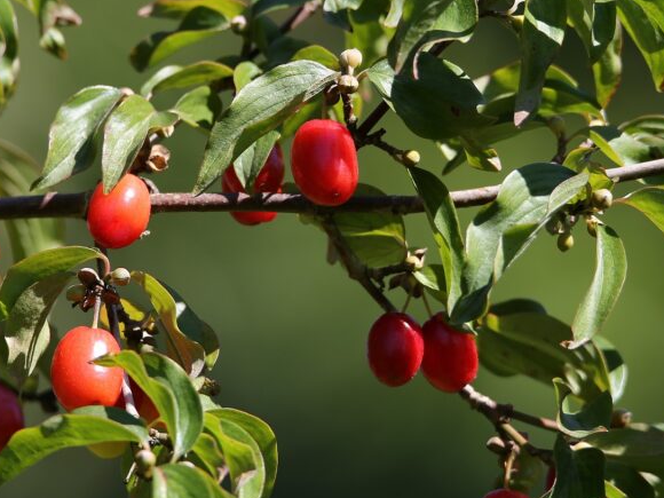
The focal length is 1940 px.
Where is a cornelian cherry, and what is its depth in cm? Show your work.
Pixel: (324, 161)
Opposite edges: (316, 119), (333, 204)
Size in pixels = sqrt((333 - 316)^2 + (204 - 119)^2) = 87 px
True size ≈ 1.7 cm
Distance = focal length * true size / size in pixels = 1940 * 1.7 / 87 = 37.9 cm
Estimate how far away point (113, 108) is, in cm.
38.6
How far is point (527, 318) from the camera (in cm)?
41.5
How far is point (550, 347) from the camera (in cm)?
41.4
